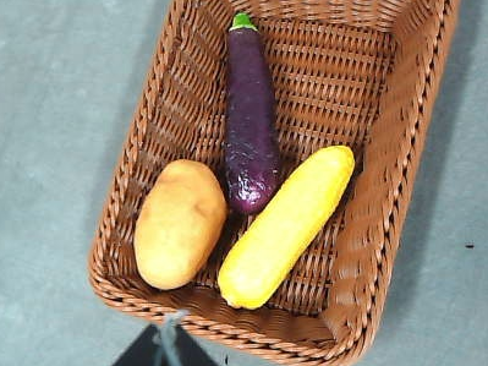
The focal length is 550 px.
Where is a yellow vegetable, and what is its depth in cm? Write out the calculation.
Pixel: (266, 253)
Opposite edges: (227, 301), (349, 149)
Apparent size = sqrt((349 - 227)^2 + (301 - 149)^2) = 195 px
Actual size: about 13.2 cm
Distance from the camera = focal length * actual size / apparent size = 550 * 13.2 / 195 = 37.2 cm
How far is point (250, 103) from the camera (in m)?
0.395
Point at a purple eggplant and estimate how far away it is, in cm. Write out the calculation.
Pixel: (252, 141)
Opposite edges: (226, 113), (273, 113)
Apparent size = 273 - 226 = 47 px
Actual size: about 3.3 cm
Distance from the camera = focal length * actual size / apparent size = 550 * 3.3 / 47 = 38.6 cm
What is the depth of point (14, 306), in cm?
45.5
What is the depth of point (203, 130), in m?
0.449
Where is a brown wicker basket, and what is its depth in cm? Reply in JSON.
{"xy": [352, 16], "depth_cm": 42.1}
